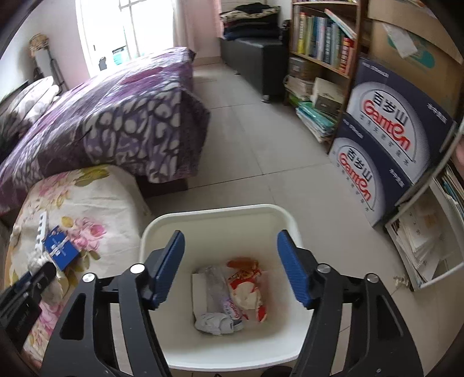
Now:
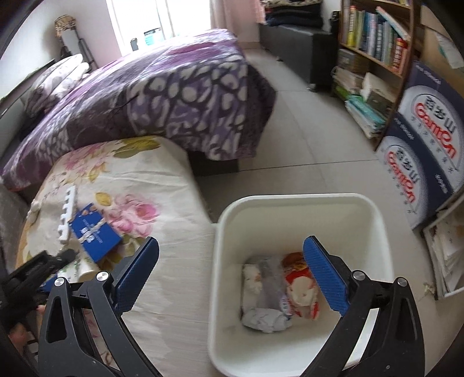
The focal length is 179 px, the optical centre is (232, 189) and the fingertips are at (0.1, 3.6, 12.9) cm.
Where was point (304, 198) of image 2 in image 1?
[221, 211]
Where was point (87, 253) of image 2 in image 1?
[56, 264]
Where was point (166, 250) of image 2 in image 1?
[108, 259]
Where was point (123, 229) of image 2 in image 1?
[81, 245]
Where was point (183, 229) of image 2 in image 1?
[120, 243]
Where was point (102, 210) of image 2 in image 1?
[66, 231]
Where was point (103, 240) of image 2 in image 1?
[66, 254]
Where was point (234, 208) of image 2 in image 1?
[154, 224]
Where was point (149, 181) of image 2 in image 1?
[99, 205]
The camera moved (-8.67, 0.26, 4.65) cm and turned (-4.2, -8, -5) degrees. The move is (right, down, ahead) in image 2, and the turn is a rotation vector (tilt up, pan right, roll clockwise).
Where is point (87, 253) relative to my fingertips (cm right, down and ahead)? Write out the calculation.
Same point in image 1: (56, 264)
Lens distortion: too large to triangulate
Depth: about 16.0 cm
Right of the camera: about -18.3 cm
Down from the camera: about 8.2 cm
Offset = (right, down, depth) - fingertips = (-18.3, 8.2, 16.0) - (0.1, 3.6, 12.9) = (-18.4, 4.6, 3.1) cm
Would closing now pinch that exact spot? no
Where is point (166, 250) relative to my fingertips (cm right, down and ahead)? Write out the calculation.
Same point in image 1: (108, 259)
Lens distortion: too large to triangulate
Depth: about 19.6 cm
Right of the camera: about -7.9 cm
Down from the camera: about 7.3 cm
Offset = (right, down, depth) - fingertips = (-7.9, 7.3, 19.6) - (0.1, 3.6, 12.9) = (-8.0, 3.7, 6.7) cm
Would closing now pinch that exact spot? no
